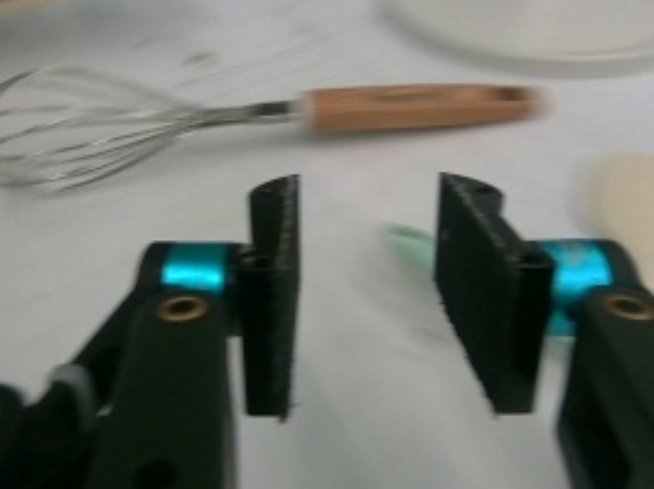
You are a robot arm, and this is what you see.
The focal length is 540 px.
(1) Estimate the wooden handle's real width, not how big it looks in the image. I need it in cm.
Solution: 2.0
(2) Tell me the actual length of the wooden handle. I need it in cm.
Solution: 11.4
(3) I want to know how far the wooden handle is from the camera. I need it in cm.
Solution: 25.2
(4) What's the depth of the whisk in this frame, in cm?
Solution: 29.2
